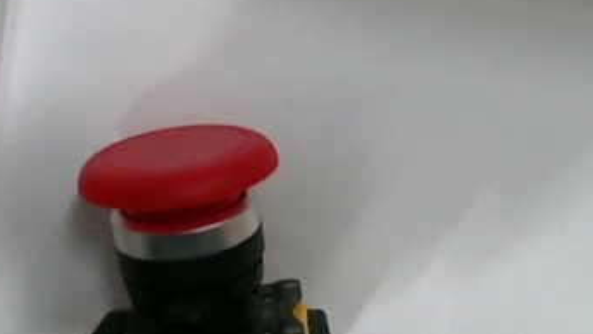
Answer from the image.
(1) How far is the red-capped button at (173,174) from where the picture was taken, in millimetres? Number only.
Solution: 128
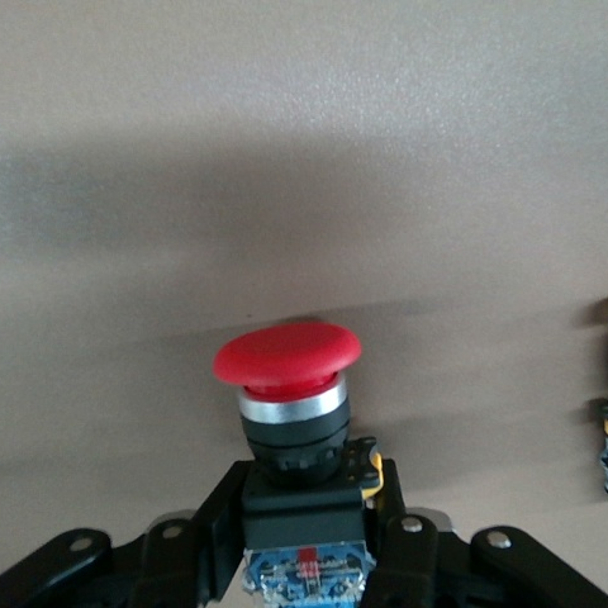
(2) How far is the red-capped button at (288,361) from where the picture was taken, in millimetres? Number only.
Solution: 116
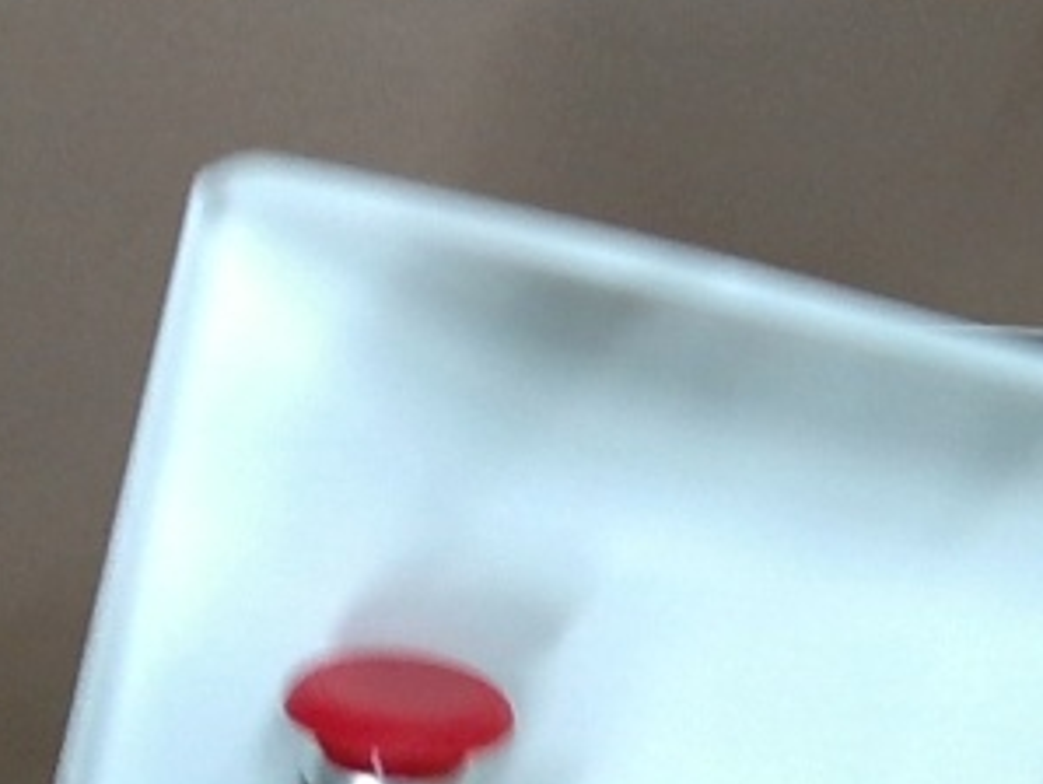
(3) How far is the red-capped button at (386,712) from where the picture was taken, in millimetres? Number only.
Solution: 245
